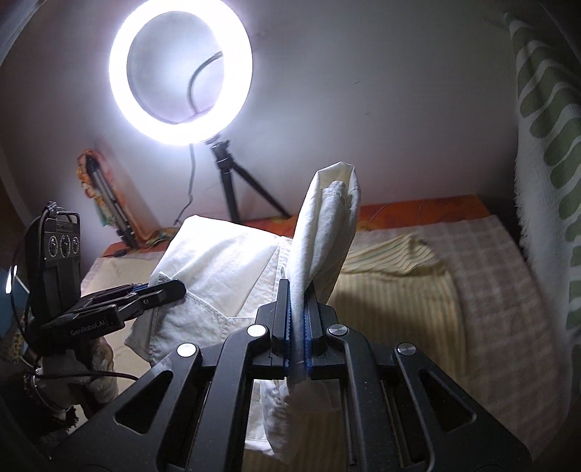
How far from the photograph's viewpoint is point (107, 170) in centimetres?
43.0

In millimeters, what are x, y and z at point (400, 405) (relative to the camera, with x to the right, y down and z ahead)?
(34, 55, 47)

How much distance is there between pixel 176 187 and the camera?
1.502 feet

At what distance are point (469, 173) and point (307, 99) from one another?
33.8 cm

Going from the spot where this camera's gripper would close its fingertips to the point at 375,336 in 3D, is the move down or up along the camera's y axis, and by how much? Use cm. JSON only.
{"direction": "down", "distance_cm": 8.9}

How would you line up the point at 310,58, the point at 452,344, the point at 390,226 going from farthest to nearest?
the point at 390,226
the point at 310,58
the point at 452,344

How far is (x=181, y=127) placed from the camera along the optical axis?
11.72 inches

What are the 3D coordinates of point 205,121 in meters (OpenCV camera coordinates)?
(-0.125, -0.156, 0.284)

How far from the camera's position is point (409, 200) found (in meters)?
0.397

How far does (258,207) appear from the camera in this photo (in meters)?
0.462

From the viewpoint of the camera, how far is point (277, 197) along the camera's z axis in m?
0.447

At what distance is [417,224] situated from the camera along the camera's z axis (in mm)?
347

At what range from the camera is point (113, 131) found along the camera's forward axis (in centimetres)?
36.6

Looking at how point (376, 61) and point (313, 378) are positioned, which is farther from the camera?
point (376, 61)

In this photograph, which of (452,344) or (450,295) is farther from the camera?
(450,295)

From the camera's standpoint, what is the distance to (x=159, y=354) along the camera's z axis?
14.6cm

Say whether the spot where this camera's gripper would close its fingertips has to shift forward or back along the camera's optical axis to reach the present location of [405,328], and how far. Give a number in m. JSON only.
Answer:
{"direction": "forward", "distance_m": 0.090}

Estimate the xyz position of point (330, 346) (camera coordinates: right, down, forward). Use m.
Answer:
(0.015, 0.043, 0.072)

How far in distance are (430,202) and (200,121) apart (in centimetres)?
43.0

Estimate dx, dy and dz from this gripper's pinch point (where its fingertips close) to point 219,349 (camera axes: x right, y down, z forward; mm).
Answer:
(-27, 7, -60)

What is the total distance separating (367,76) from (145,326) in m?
0.418

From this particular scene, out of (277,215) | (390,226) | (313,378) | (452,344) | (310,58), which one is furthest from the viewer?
(277,215)

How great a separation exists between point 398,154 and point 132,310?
0.421 meters

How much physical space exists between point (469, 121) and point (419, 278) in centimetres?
28.9

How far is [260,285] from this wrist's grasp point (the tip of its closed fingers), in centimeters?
5.9

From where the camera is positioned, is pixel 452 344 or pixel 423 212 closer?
pixel 452 344

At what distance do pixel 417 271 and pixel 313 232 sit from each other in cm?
22.1
